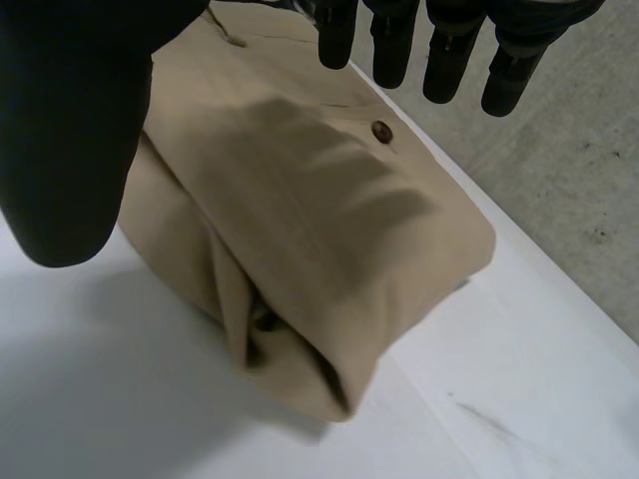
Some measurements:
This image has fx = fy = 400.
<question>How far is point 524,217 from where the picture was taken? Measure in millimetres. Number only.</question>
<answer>648</answer>
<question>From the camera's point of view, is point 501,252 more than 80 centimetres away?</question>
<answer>No.</answer>
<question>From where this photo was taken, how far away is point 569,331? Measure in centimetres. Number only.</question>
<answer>40.3</answer>
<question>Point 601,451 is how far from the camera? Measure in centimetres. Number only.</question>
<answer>26.1</answer>
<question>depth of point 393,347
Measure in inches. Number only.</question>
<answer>8.3</answer>
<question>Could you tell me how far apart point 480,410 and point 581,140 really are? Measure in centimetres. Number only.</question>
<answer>54.8</answer>
